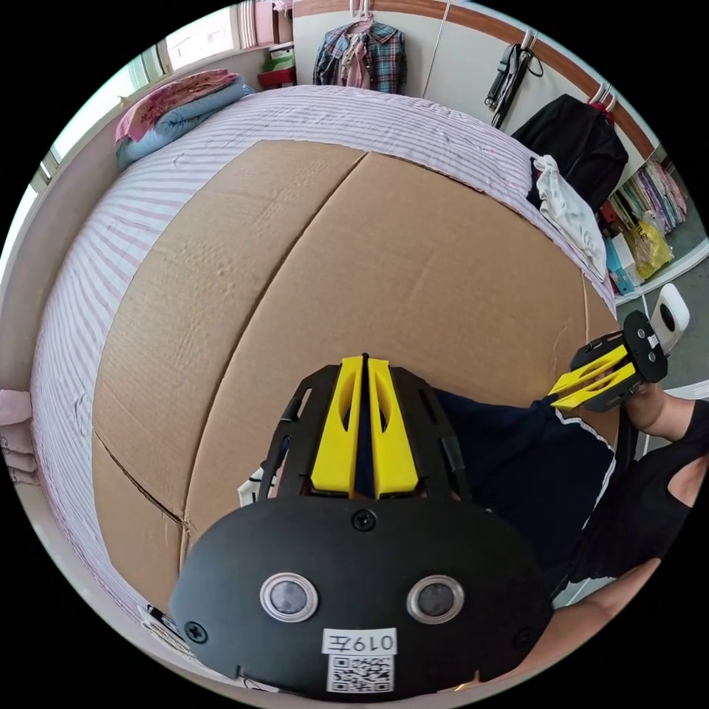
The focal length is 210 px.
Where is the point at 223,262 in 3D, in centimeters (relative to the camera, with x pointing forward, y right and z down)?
(25.4, -20.2, -14.5)

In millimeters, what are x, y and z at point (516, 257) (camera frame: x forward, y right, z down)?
(284, 288, -185)

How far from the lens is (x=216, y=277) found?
0.821ft

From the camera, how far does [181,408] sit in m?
0.22

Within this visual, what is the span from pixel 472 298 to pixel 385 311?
0.13 m

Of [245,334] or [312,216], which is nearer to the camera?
[245,334]

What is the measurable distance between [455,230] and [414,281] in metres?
0.14

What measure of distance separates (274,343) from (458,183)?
0.46 meters

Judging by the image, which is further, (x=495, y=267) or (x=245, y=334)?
(x=495, y=267)

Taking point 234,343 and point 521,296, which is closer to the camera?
point 234,343

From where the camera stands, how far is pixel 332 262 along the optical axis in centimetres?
26.4

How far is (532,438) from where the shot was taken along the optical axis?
8.41 inches

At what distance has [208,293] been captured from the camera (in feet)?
0.81

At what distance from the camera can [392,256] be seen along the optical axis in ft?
0.89

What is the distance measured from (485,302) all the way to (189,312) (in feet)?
1.43

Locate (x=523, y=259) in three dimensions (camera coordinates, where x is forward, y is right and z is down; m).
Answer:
(0.284, 0.306, -0.184)

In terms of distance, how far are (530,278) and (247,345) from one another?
470 mm

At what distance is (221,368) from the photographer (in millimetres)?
234

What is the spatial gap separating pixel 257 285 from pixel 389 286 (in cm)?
17.8

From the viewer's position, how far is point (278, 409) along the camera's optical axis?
231mm

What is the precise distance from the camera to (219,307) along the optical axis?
0.802 feet
